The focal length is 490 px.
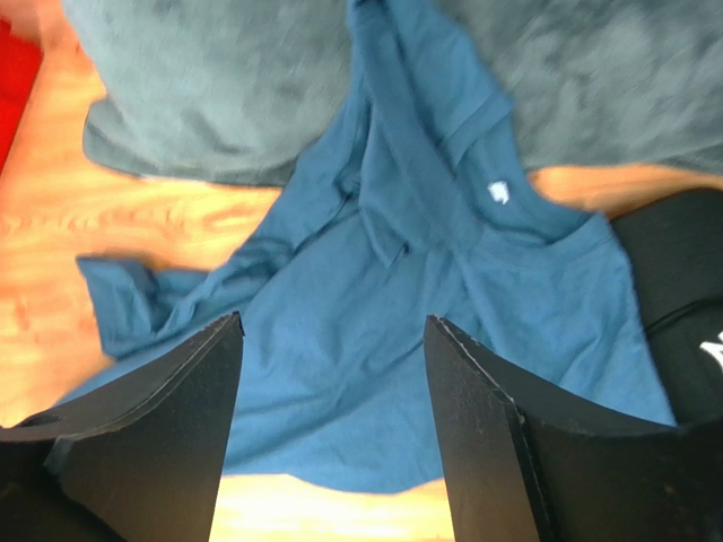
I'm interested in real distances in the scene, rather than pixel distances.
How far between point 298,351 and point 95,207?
255mm

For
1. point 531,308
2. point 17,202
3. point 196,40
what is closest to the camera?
point 196,40

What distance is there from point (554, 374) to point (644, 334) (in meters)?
0.066

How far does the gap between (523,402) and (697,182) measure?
14.50 inches

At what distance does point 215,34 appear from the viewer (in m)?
0.289

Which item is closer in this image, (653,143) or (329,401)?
(653,143)

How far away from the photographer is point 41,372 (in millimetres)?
495

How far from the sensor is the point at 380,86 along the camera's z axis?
10.46 inches

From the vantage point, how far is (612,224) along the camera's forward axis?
0.351m

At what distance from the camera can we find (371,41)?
0.866ft

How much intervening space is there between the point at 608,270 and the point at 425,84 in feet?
0.584

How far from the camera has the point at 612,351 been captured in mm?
336

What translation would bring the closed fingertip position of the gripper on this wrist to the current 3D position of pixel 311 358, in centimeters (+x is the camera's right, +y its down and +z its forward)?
(-3.6, 6.1, 28.3)

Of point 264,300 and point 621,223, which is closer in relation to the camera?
point 621,223

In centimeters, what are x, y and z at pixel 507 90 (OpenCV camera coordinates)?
(9.0, -11.2, 30.6)

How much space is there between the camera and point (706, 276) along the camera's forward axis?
1.107ft

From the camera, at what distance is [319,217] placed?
0.414 m

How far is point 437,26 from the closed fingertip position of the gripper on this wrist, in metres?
0.204

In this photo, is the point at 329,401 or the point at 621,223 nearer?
the point at 621,223

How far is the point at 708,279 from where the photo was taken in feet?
1.105

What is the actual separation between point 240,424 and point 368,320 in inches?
6.29

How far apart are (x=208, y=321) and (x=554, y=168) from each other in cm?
31.8

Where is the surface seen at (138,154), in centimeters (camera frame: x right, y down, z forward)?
(-19.6, -10.3, 41.4)

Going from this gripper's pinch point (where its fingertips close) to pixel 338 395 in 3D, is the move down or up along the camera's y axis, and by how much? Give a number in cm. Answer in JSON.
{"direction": "down", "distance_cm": 9.2}

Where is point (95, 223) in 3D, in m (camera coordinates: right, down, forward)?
(-0.269, -0.048, 0.474)

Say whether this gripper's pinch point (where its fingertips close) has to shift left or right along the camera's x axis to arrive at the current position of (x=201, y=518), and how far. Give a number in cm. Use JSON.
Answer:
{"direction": "left", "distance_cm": 2.6}

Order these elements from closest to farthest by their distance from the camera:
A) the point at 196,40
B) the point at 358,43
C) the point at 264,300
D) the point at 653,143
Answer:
the point at 358,43 → the point at 196,40 → the point at 653,143 → the point at 264,300
